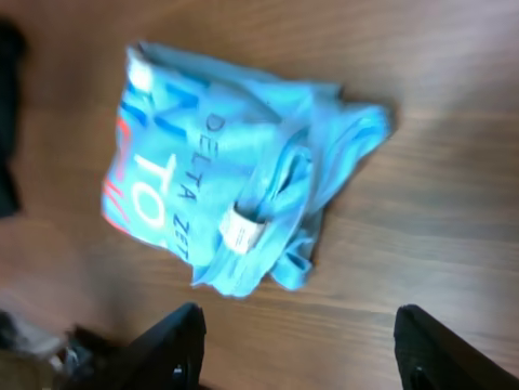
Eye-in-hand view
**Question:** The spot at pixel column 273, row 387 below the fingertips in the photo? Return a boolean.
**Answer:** True.

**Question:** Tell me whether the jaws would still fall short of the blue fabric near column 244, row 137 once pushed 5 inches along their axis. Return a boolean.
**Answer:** True

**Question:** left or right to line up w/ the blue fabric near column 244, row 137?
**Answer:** Left.

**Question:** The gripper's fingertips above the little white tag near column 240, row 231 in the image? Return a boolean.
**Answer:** False.

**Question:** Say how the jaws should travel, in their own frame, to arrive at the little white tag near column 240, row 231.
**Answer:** 1.6 inches left, then 2.1 inches down, then 5.4 inches forward.

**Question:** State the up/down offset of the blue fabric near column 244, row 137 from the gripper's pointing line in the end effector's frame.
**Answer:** 0.2 inches up.

